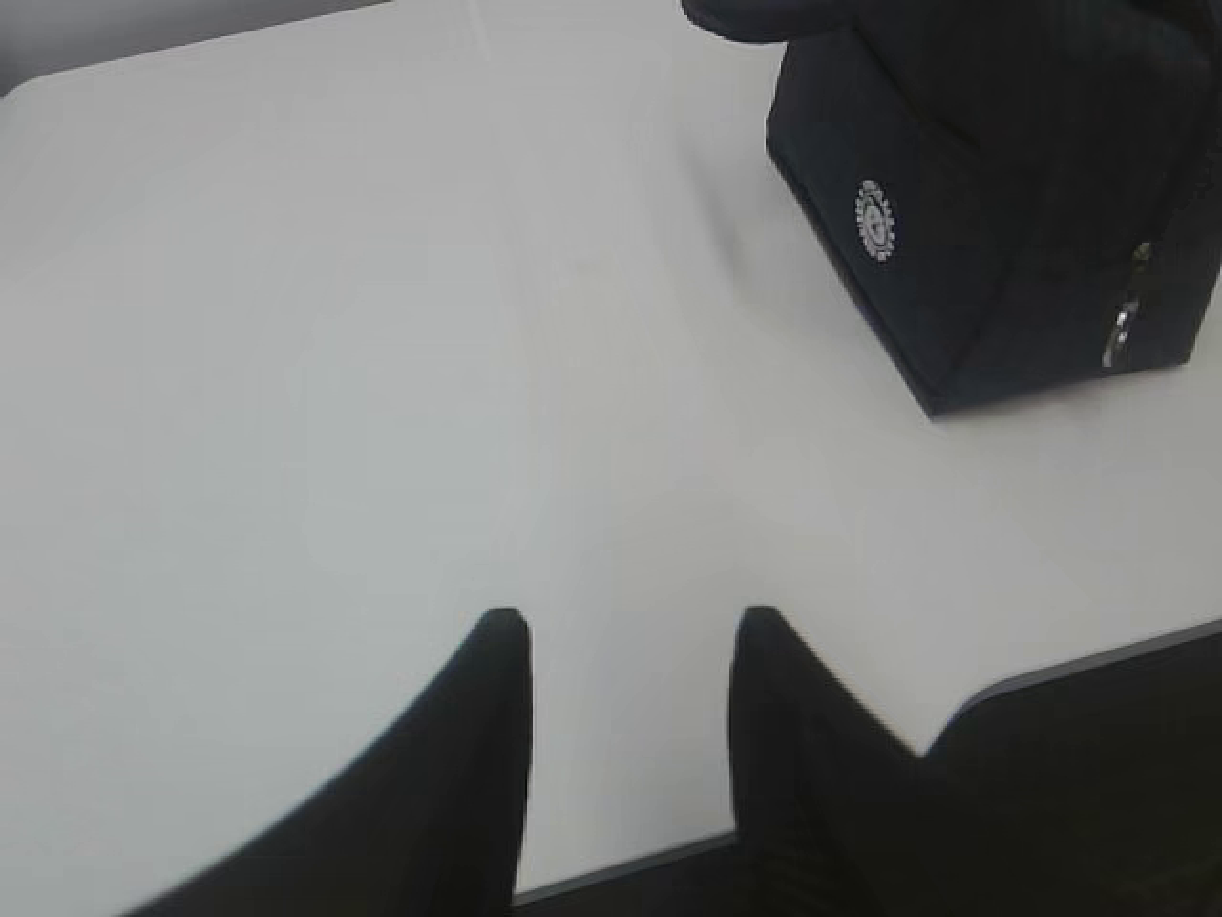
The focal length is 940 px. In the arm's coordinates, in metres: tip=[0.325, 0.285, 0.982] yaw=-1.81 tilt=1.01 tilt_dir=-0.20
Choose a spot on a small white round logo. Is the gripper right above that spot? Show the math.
Small white round logo: at (879, 218)
Going straight down, the gripper lands: below the image
Offset right in the image ≈ 0.102 m
Offset up in the image ≈ 0.281 m
Image right, in the arm's axes = (cos(yaw), sin(yaw)) = (cos(-1.81), sin(-1.81)) = (-0.237, -0.972)
Image up, in the arm's axes = (-sin(yaw), cos(yaw)) = (0.972, -0.237)
Move = offset right × image right + offset up × image up = 0.102 × (-0.237, -0.972) + 0.281 × (0.972, -0.237) = (0.249, -0.166) m
Target = tip + move = (0.325, 0.285) + (0.249, -0.166) = (0.574, 0.119) m
Length of the move = √(0.249² + (-0.166)²) = 0.299 m
Lined up (within 0.02 m)? 0.299 ≥ 0.02, so no
